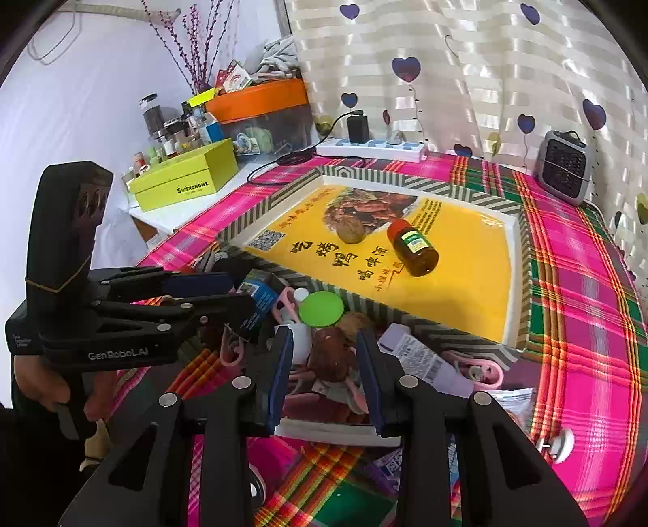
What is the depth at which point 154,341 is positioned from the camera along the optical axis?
91 millimetres

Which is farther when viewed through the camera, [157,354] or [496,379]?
[496,379]

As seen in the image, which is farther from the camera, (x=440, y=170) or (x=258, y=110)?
(x=258, y=110)

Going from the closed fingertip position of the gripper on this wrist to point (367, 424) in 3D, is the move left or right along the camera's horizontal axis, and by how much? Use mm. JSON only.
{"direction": "right", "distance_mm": 26}

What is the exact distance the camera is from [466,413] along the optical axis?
0.204 ft

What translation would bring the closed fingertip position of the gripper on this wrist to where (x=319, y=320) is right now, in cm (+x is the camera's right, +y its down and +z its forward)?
(-0.3, -0.2, 4.6)

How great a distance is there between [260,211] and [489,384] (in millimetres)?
319

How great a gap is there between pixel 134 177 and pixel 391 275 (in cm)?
104.5

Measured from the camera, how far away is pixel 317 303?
18.6 cm

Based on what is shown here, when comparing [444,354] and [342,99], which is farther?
[342,99]

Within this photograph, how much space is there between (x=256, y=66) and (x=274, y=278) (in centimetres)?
58.6

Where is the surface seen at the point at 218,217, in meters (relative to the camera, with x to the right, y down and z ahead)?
(-0.181, -0.095, 0.400)

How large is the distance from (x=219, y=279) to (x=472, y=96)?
56.2 cm

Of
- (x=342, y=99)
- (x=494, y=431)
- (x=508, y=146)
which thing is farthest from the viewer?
(x=342, y=99)

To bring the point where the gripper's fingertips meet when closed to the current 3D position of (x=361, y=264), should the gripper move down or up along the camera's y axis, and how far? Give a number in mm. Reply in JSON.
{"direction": "up", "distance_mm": 43}

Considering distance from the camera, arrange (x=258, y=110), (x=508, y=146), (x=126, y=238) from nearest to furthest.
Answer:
1. (x=508, y=146)
2. (x=258, y=110)
3. (x=126, y=238)

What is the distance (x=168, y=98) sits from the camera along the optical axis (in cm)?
74.3

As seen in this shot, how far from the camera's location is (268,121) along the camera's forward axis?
53.0 centimetres

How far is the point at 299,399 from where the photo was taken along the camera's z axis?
0.497 feet

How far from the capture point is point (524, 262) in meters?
0.18

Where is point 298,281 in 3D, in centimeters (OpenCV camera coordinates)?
(-2.0, 0.8, 20.8)

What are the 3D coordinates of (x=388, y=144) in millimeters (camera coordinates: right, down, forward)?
(151, -291, 502)

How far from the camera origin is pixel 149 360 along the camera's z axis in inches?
3.56

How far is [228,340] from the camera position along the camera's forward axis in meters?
0.19

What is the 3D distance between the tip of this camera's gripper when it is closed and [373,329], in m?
0.06

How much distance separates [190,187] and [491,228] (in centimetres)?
58.5

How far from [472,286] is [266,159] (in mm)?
582
